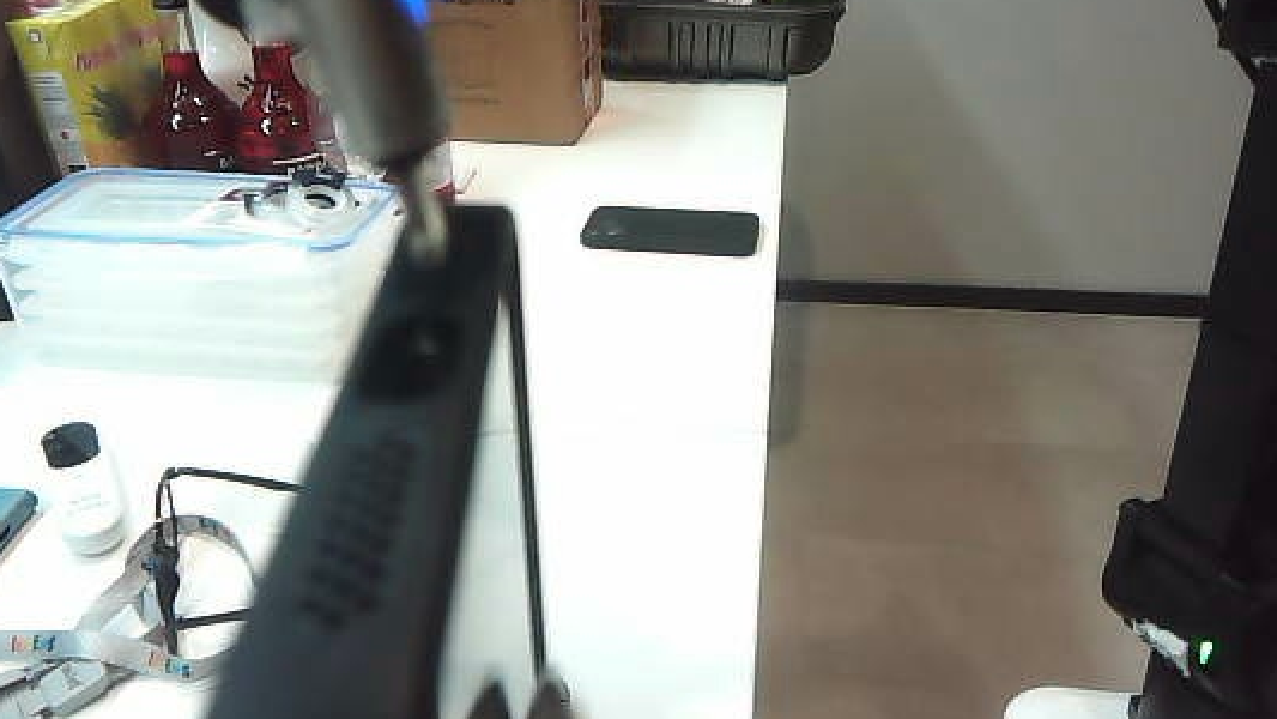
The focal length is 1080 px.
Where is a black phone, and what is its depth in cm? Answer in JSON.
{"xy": [616, 228], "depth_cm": 102.4}
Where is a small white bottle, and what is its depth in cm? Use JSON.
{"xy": [89, 494], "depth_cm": 66.6}
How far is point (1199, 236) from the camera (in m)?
2.149
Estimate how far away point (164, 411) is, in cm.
79.3
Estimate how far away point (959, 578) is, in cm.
161.3
